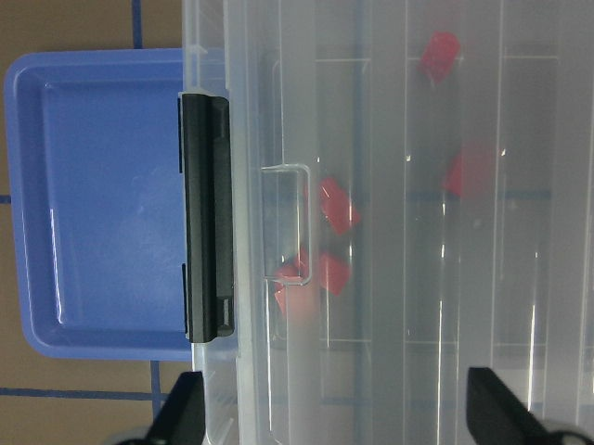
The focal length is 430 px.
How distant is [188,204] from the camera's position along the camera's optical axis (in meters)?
0.30

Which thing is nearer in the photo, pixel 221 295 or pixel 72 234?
pixel 221 295

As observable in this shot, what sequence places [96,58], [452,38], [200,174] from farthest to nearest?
[96,58], [452,38], [200,174]

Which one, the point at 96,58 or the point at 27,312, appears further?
the point at 27,312

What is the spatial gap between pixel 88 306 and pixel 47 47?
295 millimetres

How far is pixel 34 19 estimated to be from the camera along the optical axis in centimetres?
47.0

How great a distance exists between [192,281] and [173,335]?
0.22m

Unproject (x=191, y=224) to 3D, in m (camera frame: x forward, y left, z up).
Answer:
(0.303, 0.076, 0.000)

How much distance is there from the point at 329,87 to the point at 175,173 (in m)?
0.19

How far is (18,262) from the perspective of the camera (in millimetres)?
475

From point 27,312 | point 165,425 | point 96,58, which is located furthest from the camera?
point 27,312

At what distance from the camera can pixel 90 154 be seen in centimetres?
48.2

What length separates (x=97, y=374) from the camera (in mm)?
514

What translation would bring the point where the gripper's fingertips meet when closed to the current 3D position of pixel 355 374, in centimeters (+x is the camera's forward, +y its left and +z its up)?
(32.8, -5.1, -11.3)

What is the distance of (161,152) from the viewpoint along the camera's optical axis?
0.48 metres

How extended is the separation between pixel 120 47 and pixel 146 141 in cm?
10.4

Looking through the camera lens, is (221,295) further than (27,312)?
No

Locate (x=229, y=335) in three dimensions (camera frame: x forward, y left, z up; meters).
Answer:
(0.327, 0.053, -0.084)

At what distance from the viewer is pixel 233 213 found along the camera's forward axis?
31.9 centimetres

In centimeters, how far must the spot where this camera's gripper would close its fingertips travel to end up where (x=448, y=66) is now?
34.8

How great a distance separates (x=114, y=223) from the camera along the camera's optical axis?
0.49 m

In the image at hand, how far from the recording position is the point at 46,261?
49.4 centimetres

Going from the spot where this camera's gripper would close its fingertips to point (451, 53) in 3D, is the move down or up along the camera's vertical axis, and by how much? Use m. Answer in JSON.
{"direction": "up", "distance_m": 0.215}

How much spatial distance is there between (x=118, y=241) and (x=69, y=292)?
0.09 meters

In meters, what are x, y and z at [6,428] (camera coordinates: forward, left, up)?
(0.533, 0.365, -0.256)

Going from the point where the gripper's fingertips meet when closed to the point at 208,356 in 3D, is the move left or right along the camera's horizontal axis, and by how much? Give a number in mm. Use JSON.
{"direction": "left", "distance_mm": 80}

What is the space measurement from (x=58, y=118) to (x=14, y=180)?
8.3cm
